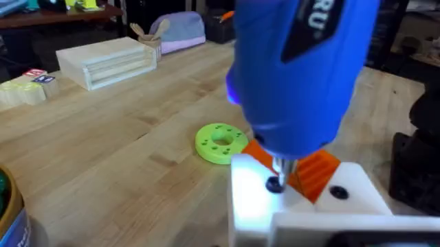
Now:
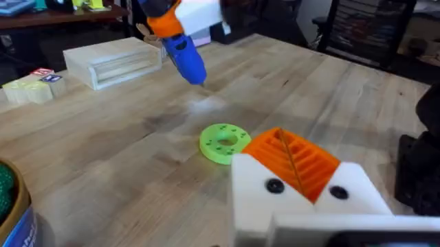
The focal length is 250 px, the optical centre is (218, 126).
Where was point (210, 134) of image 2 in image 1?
[205, 134]
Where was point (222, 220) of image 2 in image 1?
[218, 220]
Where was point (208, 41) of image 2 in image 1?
[203, 41]
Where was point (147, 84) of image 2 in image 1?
[142, 84]
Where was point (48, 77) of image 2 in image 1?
[41, 78]
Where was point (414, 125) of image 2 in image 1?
[409, 122]
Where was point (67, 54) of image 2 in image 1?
[60, 54]
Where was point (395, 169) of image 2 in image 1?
[390, 167]
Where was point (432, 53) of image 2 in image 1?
[424, 51]
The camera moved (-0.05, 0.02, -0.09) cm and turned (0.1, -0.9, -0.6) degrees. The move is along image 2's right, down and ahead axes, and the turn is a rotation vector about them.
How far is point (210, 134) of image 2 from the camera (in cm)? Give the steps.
Same point in image 1: (205, 134)
Lens distortion: small
Corrected for the turn = (205, 134) rotated by (-0.1, 0.9, 0.6) degrees = (209, 134)
Parallax in x = 209 - 210 = -1 px, too small to triangulate
Depth by eye ~ 43.0 cm
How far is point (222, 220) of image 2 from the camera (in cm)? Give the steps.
Same point in image 1: (218, 220)
Lens distortion: small
Corrected for the turn = (218, 220) rotated by (-0.1, 0.9, 0.6) degrees = (221, 221)
Parallax in x = 221 - 222 = -1 px, too small to triangulate
Depth by eye ~ 32.3 cm
